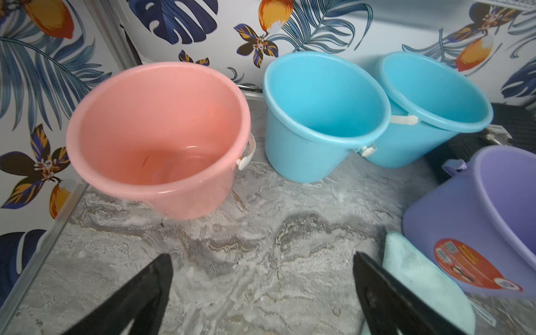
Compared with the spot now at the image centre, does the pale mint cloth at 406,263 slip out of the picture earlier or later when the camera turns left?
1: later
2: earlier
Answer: 2: earlier
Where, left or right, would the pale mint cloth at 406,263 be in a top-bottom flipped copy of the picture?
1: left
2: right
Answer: 2: right
